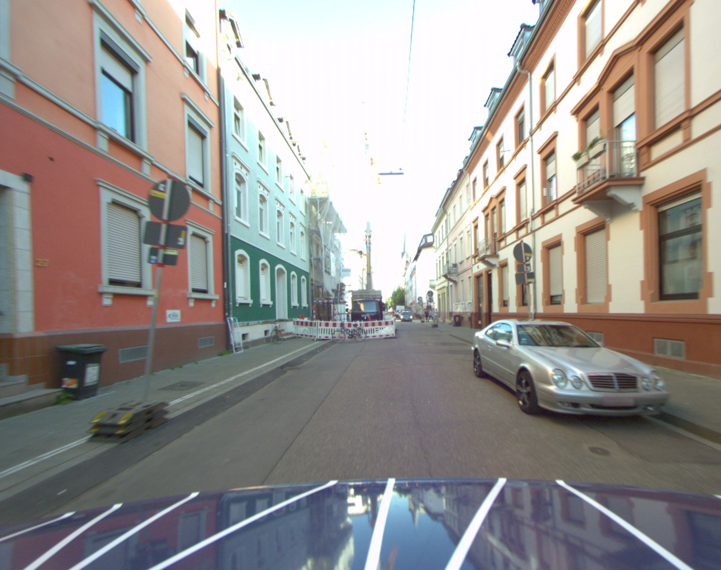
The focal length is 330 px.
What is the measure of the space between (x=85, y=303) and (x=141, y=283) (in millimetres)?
1534

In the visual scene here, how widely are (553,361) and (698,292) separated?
437 centimetres

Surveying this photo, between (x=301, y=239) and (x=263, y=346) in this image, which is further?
(x=301, y=239)

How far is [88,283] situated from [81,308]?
1.72 ft

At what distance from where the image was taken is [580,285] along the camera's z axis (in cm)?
990

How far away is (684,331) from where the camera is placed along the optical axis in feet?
19.7

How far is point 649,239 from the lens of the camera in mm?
7121

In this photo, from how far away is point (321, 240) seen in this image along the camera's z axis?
78.7 ft

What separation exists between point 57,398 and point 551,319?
44.3 feet

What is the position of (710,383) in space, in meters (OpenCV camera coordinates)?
(6.59, 1.83, 5.37)

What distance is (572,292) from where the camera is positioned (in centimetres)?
1037

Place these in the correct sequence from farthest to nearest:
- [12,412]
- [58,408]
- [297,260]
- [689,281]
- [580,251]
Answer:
[297,260] > [580,251] > [689,281] > [58,408] > [12,412]

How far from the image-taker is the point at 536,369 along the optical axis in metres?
4.43

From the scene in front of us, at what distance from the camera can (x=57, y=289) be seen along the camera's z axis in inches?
249

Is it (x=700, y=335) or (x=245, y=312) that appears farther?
(x=245, y=312)

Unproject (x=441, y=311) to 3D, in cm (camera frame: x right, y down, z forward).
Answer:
(998, 325, 3824)

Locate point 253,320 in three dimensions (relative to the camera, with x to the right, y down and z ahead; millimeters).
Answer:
(-4413, 1559, 14381)

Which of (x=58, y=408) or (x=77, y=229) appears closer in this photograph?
(x=58, y=408)

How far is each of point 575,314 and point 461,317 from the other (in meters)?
17.2

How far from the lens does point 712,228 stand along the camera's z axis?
5607mm

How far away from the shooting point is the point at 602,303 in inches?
357

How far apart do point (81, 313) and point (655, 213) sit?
12266mm

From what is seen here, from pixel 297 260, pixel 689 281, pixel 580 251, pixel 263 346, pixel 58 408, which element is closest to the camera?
pixel 58 408
